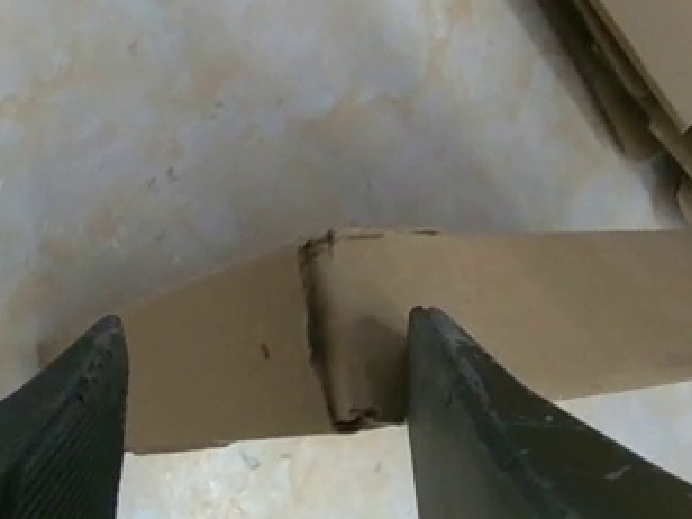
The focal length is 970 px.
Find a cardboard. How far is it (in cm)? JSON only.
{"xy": [609, 313], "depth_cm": 17.7}
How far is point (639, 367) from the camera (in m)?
0.17
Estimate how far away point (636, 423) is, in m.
0.38
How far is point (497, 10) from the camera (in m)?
0.37
